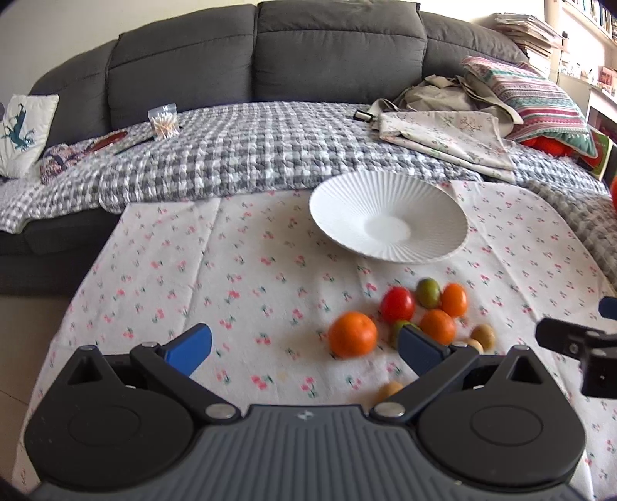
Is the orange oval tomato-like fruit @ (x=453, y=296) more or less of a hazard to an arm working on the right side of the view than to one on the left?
More
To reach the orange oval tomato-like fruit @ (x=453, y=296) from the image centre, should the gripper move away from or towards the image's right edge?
Towards
